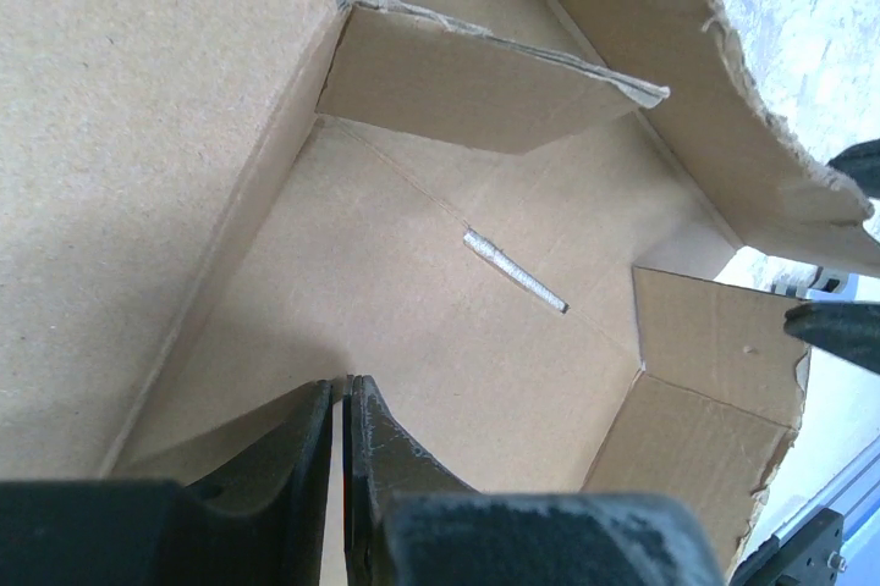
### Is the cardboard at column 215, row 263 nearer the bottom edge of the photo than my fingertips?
No

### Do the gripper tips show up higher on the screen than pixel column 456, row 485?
Yes

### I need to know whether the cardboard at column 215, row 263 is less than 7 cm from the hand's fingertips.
Yes

